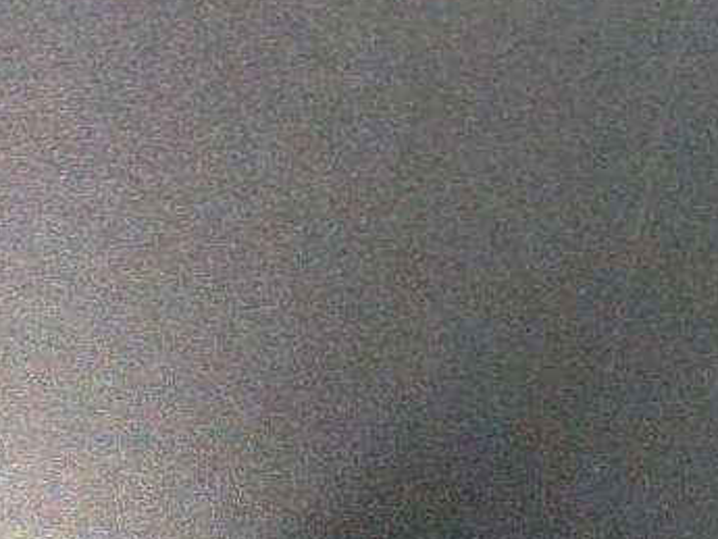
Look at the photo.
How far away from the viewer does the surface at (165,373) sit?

~0.110 meters

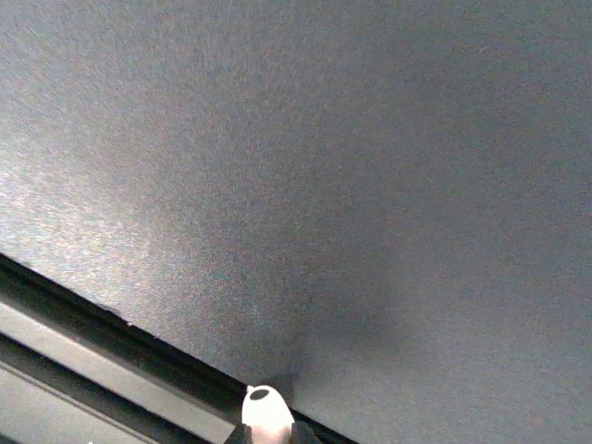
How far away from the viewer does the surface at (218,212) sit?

~0.111 meters

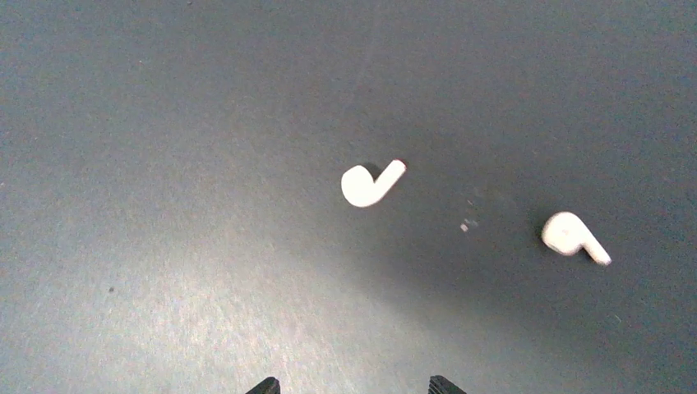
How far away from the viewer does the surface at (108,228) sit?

~0.181 meters

